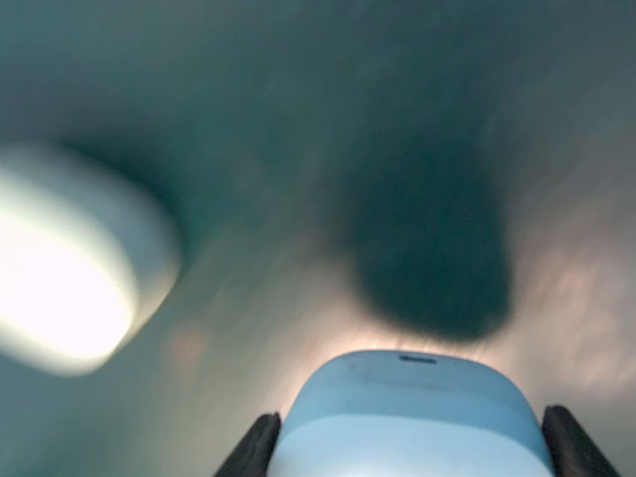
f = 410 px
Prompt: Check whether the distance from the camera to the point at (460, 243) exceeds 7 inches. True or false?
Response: false

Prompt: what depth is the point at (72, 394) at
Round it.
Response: 7 inches

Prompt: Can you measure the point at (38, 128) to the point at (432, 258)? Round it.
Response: 4 inches

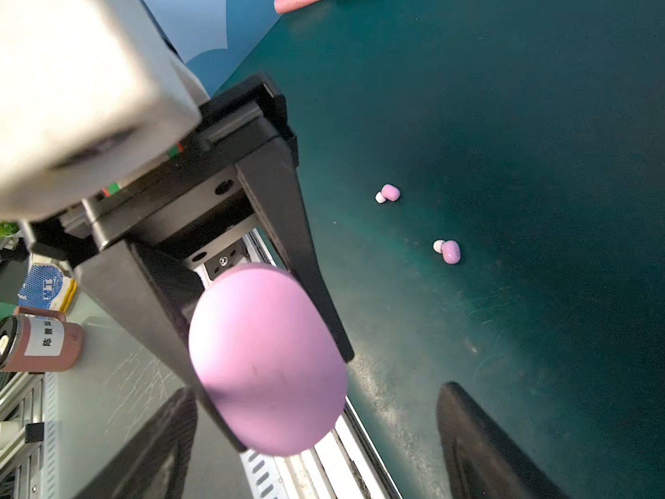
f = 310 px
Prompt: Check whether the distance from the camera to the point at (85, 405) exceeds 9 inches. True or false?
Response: true

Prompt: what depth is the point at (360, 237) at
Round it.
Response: 15 inches

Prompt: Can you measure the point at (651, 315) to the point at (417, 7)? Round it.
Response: 17 inches

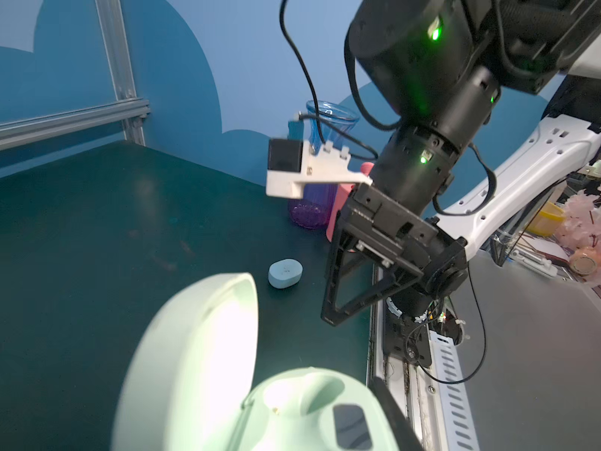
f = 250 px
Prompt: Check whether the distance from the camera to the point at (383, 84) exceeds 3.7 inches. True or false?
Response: true

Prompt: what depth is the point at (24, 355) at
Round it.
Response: 11 inches

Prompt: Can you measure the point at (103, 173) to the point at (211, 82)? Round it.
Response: 12 inches

